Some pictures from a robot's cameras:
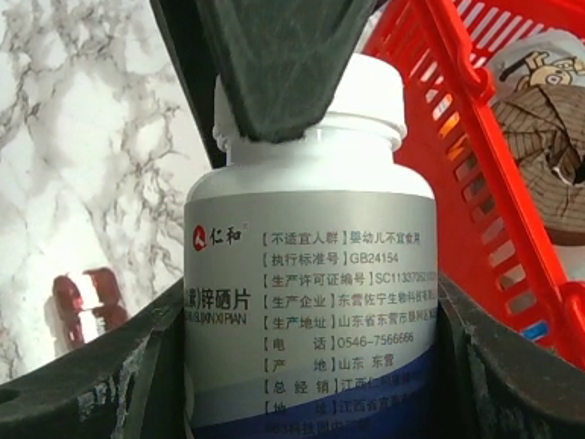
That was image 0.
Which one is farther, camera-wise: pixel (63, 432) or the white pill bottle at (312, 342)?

The white pill bottle at (312, 342).

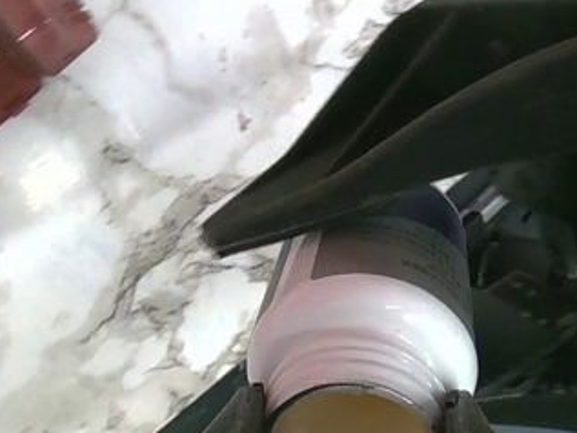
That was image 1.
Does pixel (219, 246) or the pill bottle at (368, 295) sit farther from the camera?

Pixel (219, 246).

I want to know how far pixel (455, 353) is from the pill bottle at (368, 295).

22 millimeters.

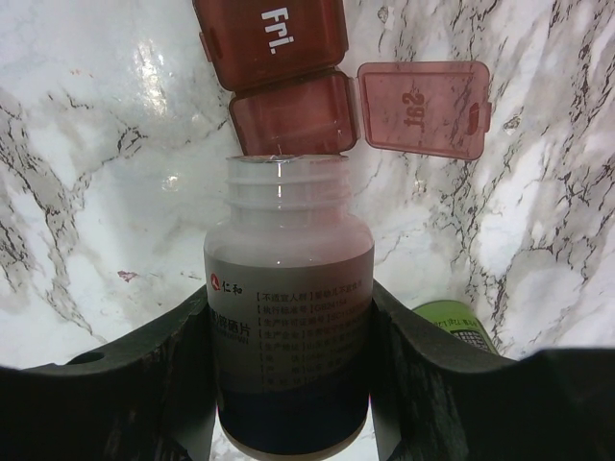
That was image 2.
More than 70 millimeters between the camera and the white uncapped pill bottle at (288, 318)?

Yep.

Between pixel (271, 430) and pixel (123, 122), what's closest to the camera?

Pixel (271, 430).

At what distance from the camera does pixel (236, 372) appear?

102 millimeters.

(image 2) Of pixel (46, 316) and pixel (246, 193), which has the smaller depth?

Pixel (246, 193).

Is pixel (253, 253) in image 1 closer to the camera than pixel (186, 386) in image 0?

Nope.

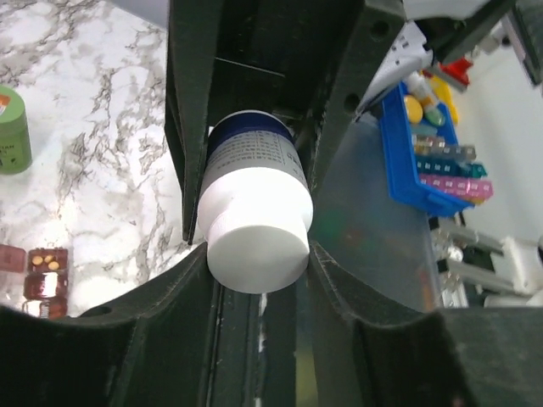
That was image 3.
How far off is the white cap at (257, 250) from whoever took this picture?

120 millimeters.

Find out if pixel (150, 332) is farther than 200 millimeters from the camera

Nope.

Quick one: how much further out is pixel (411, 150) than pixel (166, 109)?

559 millimeters.

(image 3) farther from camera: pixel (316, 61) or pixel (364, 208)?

Pixel (364, 208).

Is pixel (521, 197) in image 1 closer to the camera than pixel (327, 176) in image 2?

Nope.

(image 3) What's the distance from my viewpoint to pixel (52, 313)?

354 millimeters.

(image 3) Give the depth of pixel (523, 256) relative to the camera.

800 millimeters.

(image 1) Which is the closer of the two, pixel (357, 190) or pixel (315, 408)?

Pixel (315, 408).

